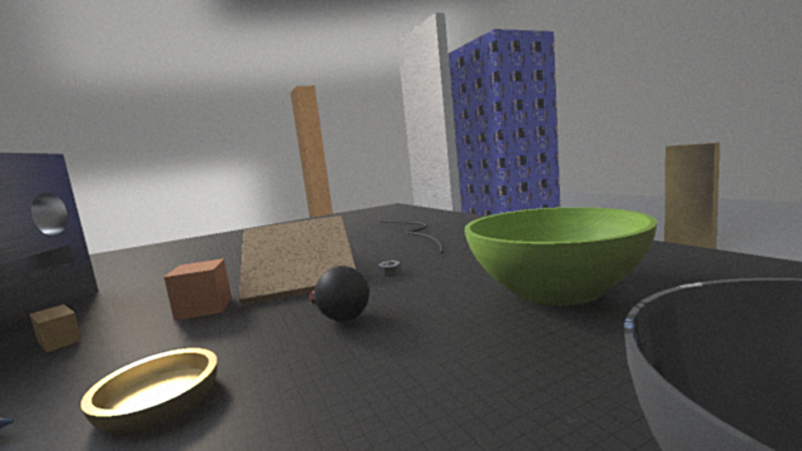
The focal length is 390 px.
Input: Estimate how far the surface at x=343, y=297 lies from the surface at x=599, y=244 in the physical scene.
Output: About 16.3 cm.
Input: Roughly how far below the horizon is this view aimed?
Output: About 10°.
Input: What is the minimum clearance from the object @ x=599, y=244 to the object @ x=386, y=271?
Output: About 8.8 cm.
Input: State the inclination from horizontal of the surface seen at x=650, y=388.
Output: About 85°.
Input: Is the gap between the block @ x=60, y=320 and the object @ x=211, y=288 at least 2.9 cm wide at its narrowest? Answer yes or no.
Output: Yes.
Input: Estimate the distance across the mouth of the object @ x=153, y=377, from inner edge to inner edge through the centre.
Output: About 5.3 cm.
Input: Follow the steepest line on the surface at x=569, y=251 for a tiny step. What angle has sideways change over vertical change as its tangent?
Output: About 9°.
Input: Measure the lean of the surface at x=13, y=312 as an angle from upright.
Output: About 0°.
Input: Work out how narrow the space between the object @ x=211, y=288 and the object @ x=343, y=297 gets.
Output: About 9.9 cm.
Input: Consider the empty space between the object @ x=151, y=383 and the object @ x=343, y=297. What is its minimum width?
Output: About 7.1 cm.
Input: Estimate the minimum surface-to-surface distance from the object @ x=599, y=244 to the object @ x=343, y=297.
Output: About 8.0 cm.
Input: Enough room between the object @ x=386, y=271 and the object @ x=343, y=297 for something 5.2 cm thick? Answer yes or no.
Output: Yes.
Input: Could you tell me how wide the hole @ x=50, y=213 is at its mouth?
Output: About 4.2 cm.
